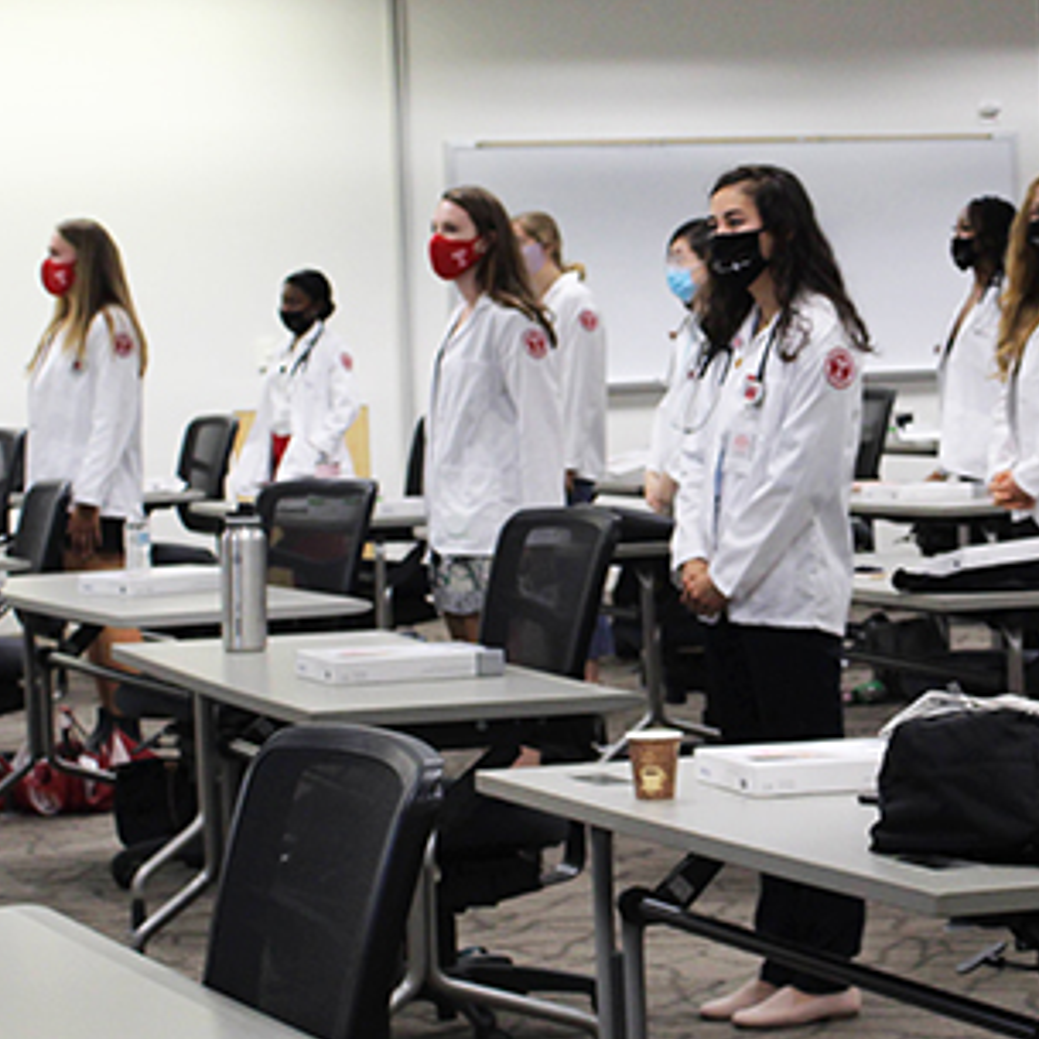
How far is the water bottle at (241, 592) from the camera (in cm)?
470.3
